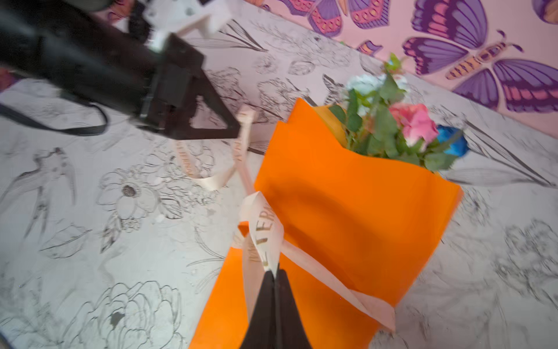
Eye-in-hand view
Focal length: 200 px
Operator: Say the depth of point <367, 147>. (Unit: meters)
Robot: 0.334 meters
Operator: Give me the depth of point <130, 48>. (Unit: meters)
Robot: 0.142 meters
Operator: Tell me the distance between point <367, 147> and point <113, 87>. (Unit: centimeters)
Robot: 33.6 centimeters
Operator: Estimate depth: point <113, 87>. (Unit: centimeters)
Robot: 13.9 centimeters
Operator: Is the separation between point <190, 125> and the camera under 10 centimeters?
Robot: no
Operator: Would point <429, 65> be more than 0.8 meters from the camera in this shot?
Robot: no
